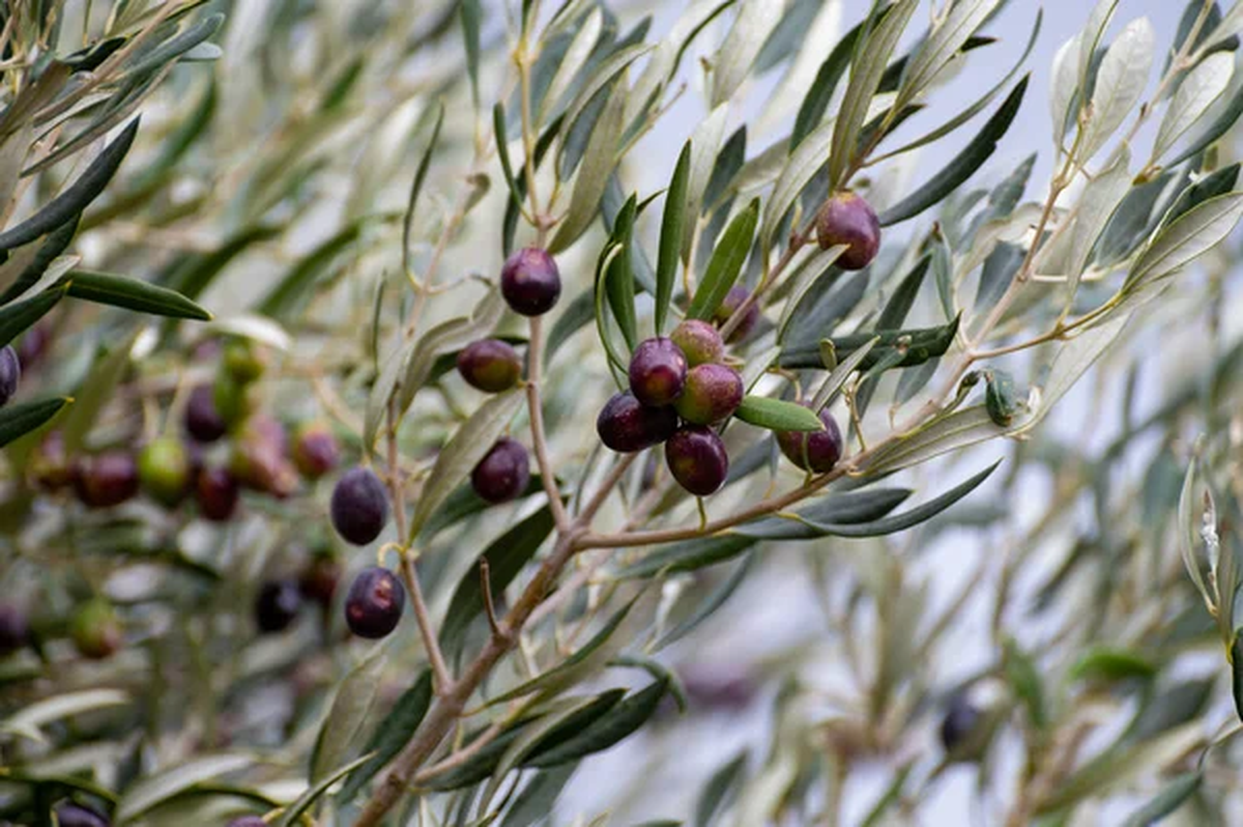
Width-wise, the olive with reddish tint at <634, 423> comes in at 1.3 centimetres.
Width-wise, the olive fruit at <850, 229> comes in at 1.4 centimetres.
The estimate for the length of the narrow elongated leaf at <672, 237> is 4.4 centimetres.
From the lens, the olive fruit at <850, 229> is about 51.2 centimetres away.
The vector from the olive with reddish tint at <634, 423> to the narrow elongated leaf at <672, 237> has a length of 4.5 centimetres.
